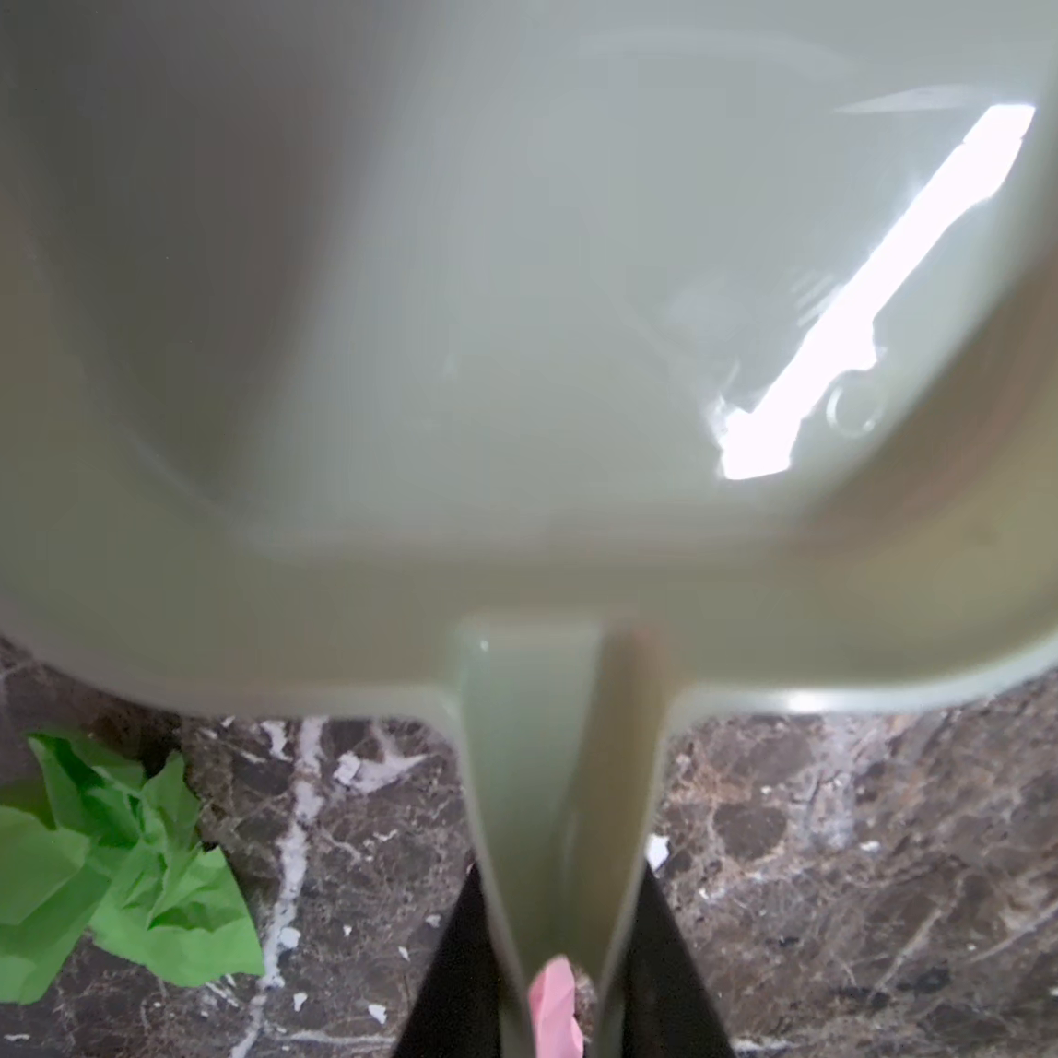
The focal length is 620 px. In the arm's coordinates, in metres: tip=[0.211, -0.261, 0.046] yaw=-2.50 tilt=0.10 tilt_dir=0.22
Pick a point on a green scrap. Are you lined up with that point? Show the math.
Green scrap: pixel (77, 850)
Where the gripper would land: (572, 719)
Gap right in the picture ≈ -0.097 m
Gap up in the picture ≈ -0.019 m
Picture right, in the arm's axes = (cos(yaw), sin(yaw)) = (cos(-2.50), sin(-2.50)) = (-0.801, -0.598)
Picture up, in the arm's axes = (-sin(yaw), cos(yaw)) = (0.598, -0.801)
Move = gap right × picture right + gap up × picture up = -0.097 × (-0.801, -0.598) + (-0.019) × (0.598, -0.801) = (0.066, 0.073) m
Target = tip + move = (0.211, -0.261) + (0.066, 0.073) = (0.277, -0.188) m
Length of the move = √(0.066² + 0.073²) = 0.098 m
Lined up (within 0.02 m)? 0.098 ≥ 0.02, so no
